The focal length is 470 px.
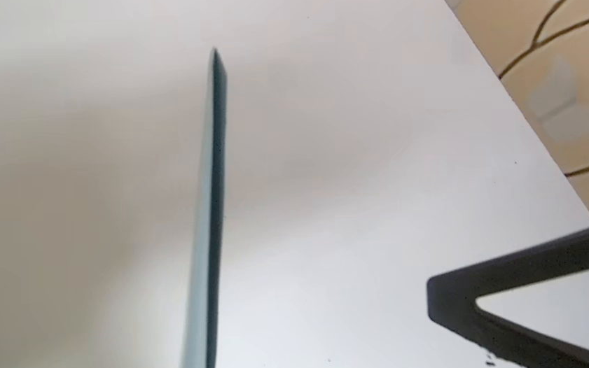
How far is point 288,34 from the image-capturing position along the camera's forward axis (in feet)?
1.37

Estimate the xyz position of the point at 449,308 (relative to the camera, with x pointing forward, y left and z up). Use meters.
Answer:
(0.195, -0.057, -0.045)

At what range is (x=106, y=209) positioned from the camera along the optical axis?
10.64 inches

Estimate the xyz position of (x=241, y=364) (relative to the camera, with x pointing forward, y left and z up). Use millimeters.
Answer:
(278, 33, -101)

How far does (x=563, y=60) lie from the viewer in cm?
58.7

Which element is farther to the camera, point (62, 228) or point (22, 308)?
point (62, 228)

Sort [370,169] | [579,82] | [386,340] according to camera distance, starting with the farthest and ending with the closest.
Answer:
[579,82] → [370,169] → [386,340]

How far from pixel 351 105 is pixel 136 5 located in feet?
0.64

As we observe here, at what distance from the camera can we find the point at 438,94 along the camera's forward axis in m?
0.49

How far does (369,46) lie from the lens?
46.8 cm

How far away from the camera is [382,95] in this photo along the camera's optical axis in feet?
1.47

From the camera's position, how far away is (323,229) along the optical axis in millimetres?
351

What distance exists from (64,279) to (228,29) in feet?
0.77

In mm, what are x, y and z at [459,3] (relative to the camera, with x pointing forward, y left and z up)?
(642, -196, 209)

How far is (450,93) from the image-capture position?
0.50 metres

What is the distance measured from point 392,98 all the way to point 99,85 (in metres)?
0.27

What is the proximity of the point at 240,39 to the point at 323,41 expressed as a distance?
86mm

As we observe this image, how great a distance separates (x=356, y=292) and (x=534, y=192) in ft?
0.80

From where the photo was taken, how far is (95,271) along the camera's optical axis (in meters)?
0.25

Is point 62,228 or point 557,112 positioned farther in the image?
point 557,112

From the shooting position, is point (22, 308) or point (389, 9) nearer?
point (22, 308)

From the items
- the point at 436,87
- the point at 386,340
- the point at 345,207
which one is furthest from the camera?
the point at 436,87

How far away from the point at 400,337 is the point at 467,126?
8.88 inches
